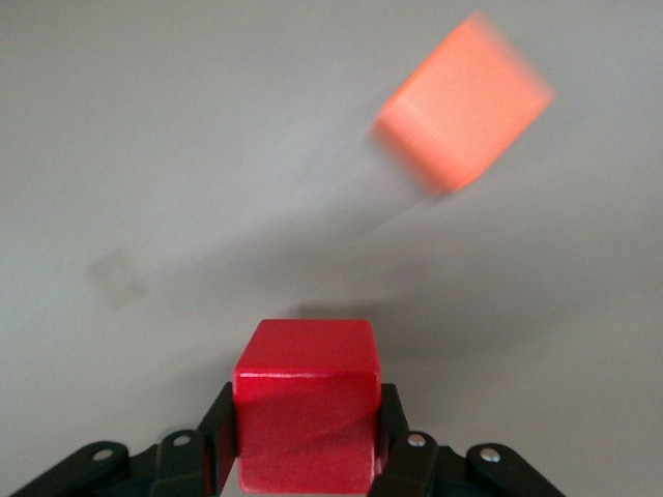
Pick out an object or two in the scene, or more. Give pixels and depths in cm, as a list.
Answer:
- red cube (306, 415): 13.6 cm

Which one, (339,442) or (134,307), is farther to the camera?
(134,307)

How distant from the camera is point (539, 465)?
0.225 metres

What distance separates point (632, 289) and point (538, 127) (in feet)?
0.332

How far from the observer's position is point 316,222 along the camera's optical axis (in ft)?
0.668

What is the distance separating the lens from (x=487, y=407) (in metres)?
0.220

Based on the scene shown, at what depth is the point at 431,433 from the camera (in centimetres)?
22.1

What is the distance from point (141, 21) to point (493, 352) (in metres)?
0.243

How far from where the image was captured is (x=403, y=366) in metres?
0.215

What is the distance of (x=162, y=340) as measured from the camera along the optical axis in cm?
21.0

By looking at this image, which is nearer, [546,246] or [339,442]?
[339,442]

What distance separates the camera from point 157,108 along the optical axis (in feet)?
0.638

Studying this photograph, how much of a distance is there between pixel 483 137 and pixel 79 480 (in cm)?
17.0

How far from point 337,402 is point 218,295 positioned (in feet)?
0.325

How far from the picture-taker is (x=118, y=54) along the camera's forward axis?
0.191 meters

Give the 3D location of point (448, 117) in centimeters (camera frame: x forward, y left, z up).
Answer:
(15.8, -4.5, 5.3)

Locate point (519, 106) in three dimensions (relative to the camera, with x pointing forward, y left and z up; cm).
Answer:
(15.8, -7.3, 5.8)

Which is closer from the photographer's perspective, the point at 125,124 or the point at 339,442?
the point at 339,442
